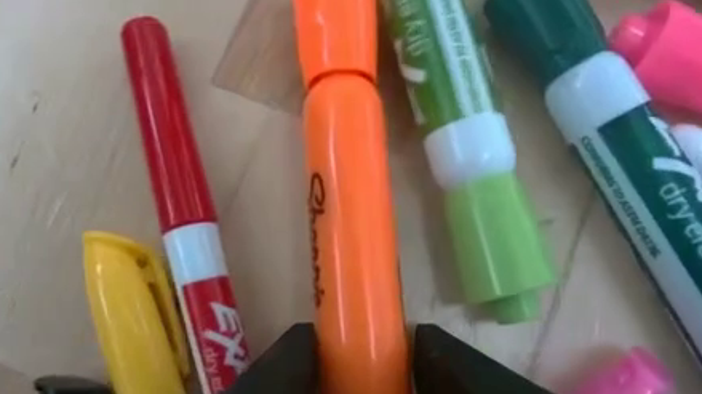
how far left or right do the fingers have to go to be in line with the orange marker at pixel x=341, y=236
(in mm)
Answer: My estimate is 6 mm left.
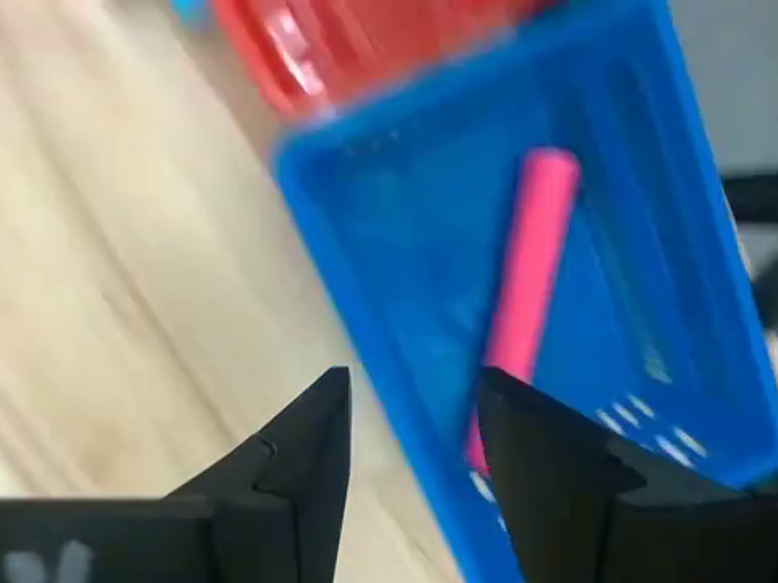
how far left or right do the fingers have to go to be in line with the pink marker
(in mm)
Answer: My estimate is 47 mm right.
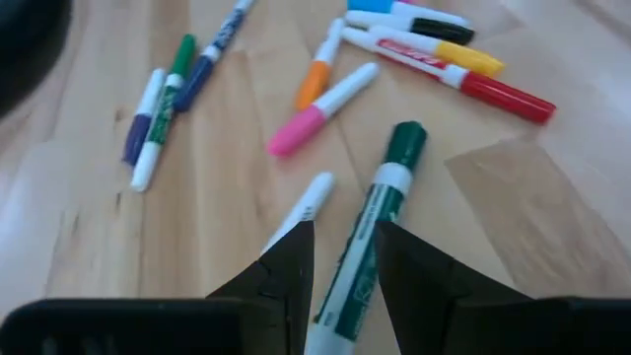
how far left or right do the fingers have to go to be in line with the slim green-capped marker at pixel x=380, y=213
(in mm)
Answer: My estimate is 16 mm right.
